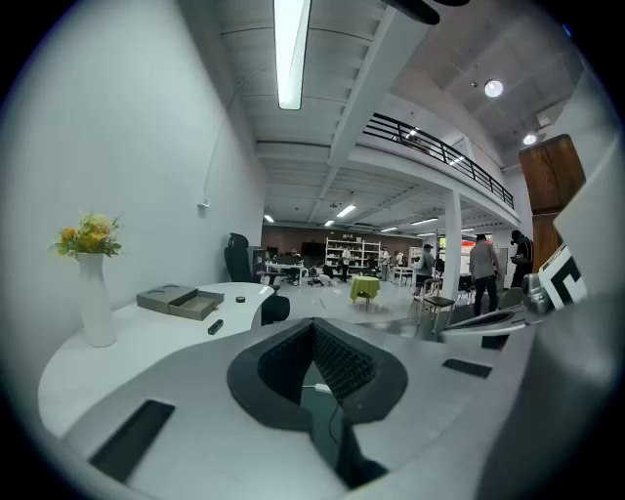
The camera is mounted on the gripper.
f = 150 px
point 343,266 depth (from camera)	16.9 ft
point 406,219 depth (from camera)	14.7 ft
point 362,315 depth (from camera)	8.7 ft
